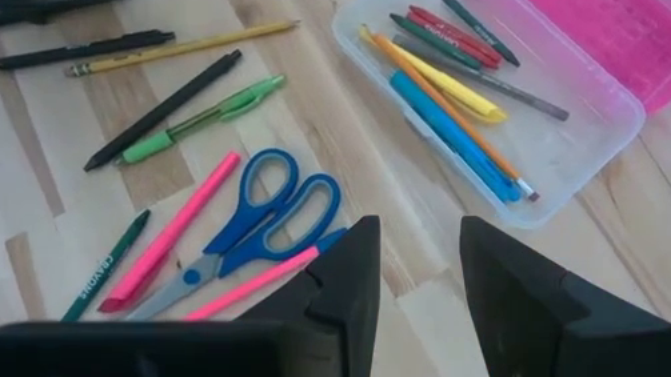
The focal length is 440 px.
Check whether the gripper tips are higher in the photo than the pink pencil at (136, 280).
yes
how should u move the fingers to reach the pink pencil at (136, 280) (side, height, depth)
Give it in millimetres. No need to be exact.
176 mm left / 124 mm down / 148 mm forward
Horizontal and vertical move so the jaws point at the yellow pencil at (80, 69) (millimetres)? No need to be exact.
250 mm left / 2 mm up
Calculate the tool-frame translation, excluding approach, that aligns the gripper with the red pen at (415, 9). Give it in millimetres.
19 mm right / 45 mm up
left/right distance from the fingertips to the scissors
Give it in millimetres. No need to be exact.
110 mm left
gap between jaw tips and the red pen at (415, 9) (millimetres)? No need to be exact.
294 mm
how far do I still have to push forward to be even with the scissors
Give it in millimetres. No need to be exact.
165 mm
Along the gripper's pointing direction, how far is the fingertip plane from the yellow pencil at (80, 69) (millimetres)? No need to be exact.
250 mm
